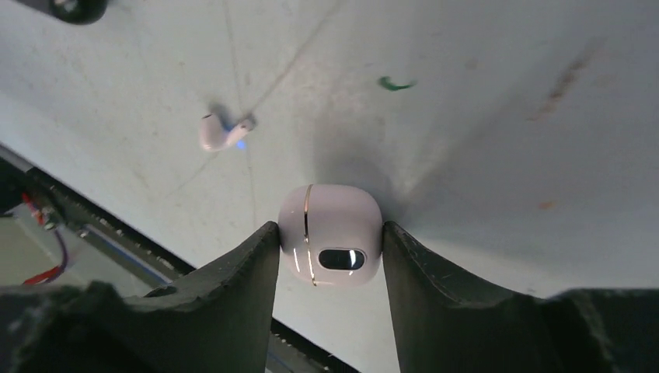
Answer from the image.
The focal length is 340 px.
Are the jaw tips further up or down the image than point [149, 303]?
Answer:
up
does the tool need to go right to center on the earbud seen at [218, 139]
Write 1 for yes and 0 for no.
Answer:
0
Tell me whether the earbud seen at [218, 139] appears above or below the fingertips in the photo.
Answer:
above
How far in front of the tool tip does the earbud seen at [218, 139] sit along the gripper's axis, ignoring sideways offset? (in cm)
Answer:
4.0 cm
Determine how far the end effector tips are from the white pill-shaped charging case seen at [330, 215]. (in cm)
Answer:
1.6 cm
